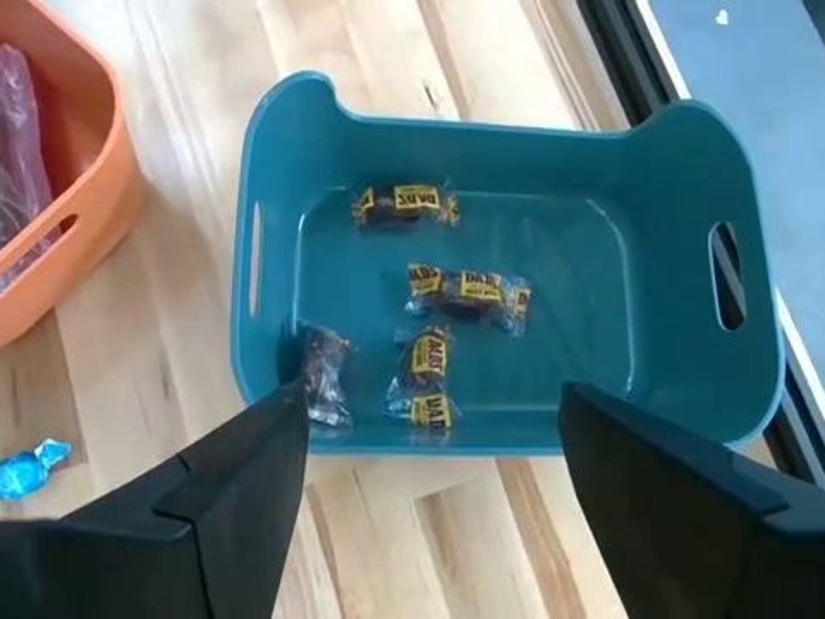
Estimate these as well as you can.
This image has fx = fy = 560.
Operator: Looking at this image, is the blue-wrapped lollipop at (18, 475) placed to the right or the left of the teal bin at (597, 207)?
Robot: left
Operator: On the screen, to get to the teal bin at (597, 207), which vertical direction does the blue-wrapped lollipop need to take?
Robot: up
Operator: Would the gripper's fingertips pass the teal bin at (597, 207) on a forward move of 9 centimeters? Answer yes or no.
Robot: No.
